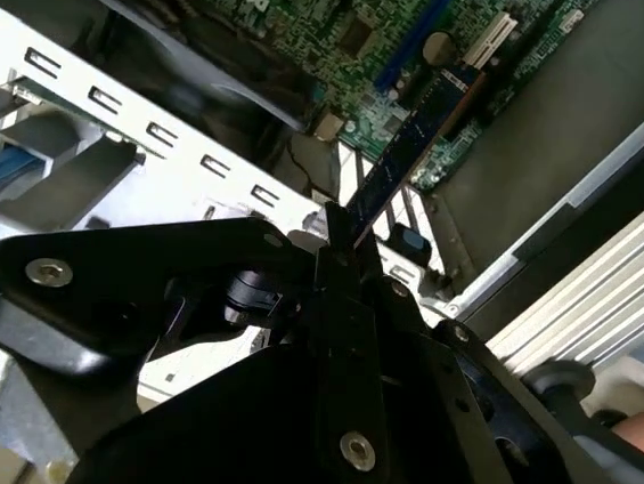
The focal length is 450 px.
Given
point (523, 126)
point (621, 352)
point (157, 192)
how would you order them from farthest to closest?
point (621, 352) → point (157, 192) → point (523, 126)

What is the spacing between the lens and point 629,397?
0.691m

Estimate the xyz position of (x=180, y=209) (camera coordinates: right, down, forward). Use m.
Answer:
(-0.115, -0.026, 0.370)

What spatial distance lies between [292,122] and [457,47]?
0.560 feet

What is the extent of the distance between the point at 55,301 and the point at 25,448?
0.078 ft

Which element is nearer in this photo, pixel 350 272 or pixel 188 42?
pixel 350 272

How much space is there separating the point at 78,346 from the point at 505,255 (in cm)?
17.5

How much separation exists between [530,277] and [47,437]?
7.36 inches

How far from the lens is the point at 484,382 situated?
100 millimetres

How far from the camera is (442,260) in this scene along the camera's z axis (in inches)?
10.68

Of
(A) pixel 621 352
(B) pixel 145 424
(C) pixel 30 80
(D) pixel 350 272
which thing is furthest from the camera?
(A) pixel 621 352

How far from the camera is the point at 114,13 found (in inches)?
6.76

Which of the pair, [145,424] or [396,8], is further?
[396,8]

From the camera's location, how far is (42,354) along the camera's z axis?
6.7 centimetres

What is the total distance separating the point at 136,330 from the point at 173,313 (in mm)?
18

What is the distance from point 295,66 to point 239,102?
0.276ft

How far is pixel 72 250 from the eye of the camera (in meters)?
0.078

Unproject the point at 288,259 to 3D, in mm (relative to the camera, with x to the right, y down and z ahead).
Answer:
(-8, 4, 112)

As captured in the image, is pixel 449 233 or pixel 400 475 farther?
pixel 449 233

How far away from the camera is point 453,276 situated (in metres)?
0.250

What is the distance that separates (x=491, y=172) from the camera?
0.289 m

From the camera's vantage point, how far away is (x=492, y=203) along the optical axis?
0.270 metres

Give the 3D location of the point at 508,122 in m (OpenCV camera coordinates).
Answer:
(0.125, -0.079, 0.299)
